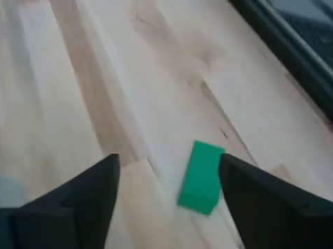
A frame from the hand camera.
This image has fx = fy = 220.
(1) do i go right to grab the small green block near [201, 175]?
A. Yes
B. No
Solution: A
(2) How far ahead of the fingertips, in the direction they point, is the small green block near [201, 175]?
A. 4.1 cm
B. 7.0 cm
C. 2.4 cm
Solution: B
